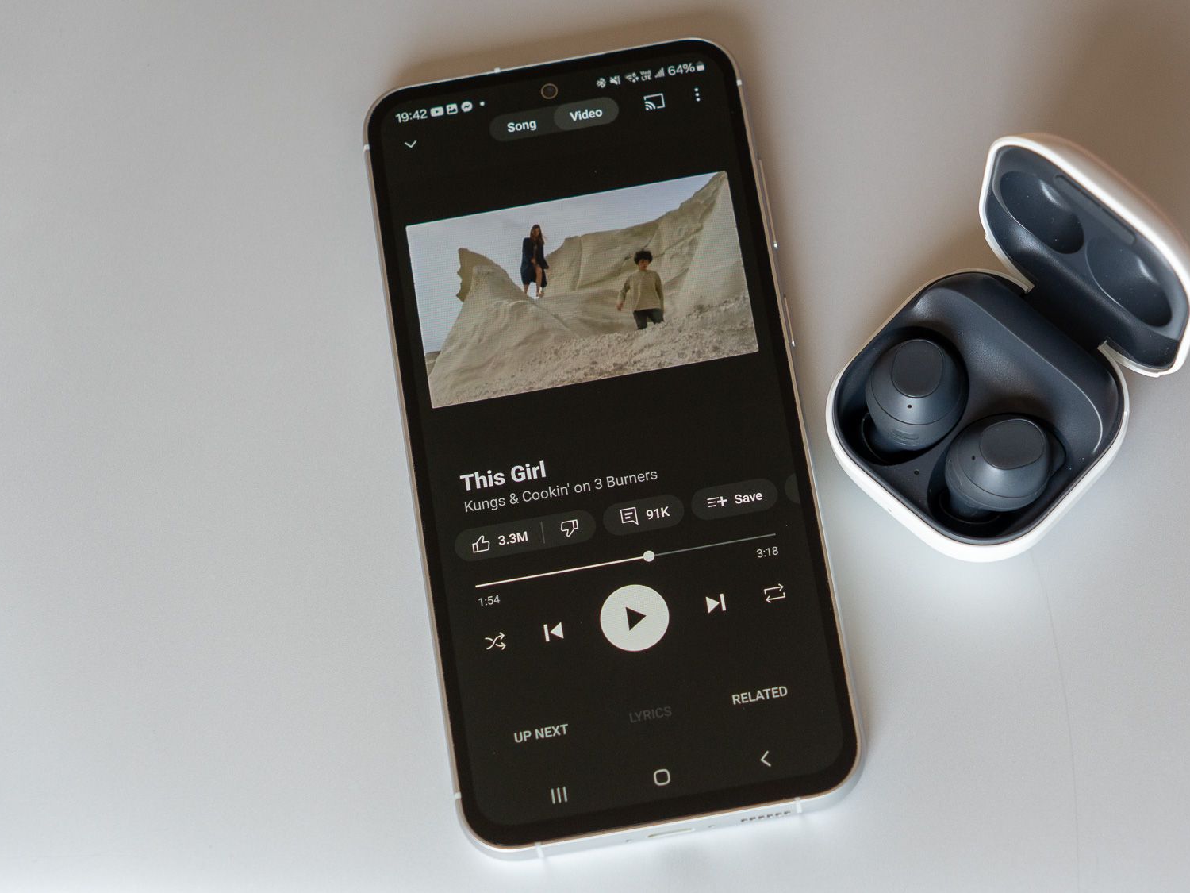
Width-wise, the charging case at pixel (1034, 337) comes in at 4.1 centimetres.
Based on the photo, the length of the smartphone at pixel (607, 453) is estimated at 14.6 centimetres.
The longest side of the open case lid at pixel (1092, 252) is approximately 4.9 centimetres.
In camera coordinates, the open case lid at pixel (1092, 252) has a depth of 25.3 centimetres.
Measured across, the wireless earbud at pixel (999, 466) comes to 2.1 centimetres.
The span of the smartphone at pixel (607, 453) from edge to edge is 7.3 centimetres.
The wireless earbud at pixel (999, 466) is at a depth of 24.8 centimetres.
